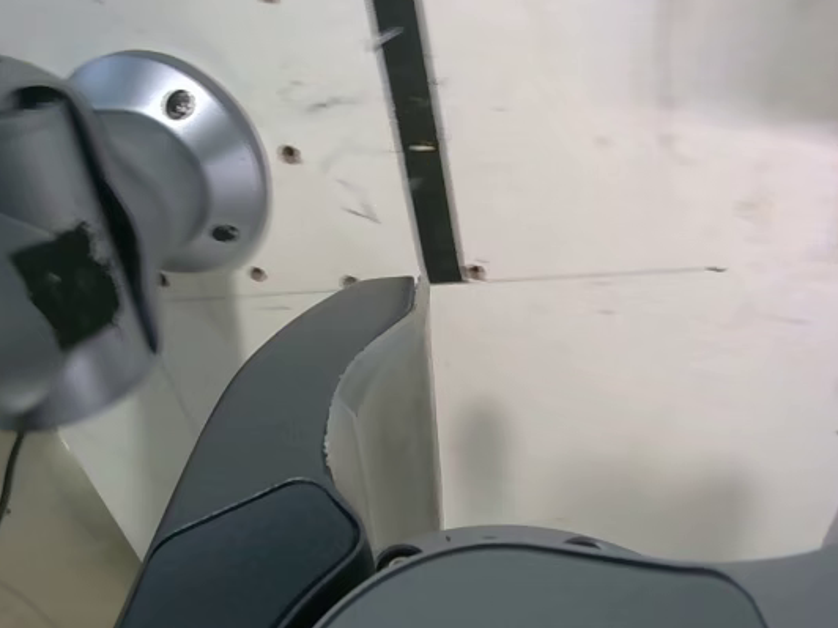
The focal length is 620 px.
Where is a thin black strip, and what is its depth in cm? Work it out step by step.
Location: (411, 112)
Opposite edges: (397, 126), (435, 118)
Size in pixels = √((435 - 397)² + (126 - 118)²) = 39 px
Real size ≈ 1.7 cm
Depth = focal length · real size / size in pixels = 620 · 1.7 / 39 = 27.0 cm
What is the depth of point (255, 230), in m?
0.306
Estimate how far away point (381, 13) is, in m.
0.246
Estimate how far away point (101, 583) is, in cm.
242.8
